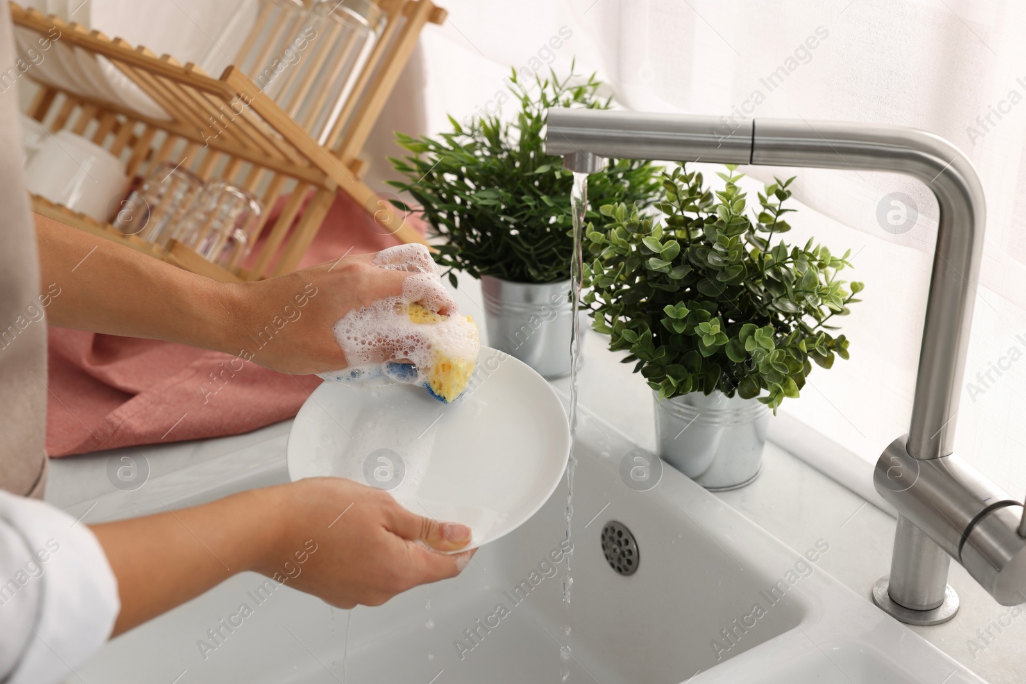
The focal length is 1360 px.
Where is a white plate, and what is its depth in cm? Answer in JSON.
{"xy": [444, 445], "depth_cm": 90.8}
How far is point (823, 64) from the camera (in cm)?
96.3
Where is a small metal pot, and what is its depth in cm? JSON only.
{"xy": [712, 437], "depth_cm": 97.9}
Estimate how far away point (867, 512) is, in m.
0.995
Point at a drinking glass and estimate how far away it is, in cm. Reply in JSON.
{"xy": [158, 204], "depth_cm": 133.0}
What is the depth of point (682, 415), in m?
0.977
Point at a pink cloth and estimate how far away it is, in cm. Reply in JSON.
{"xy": [182, 374], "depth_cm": 112.5}
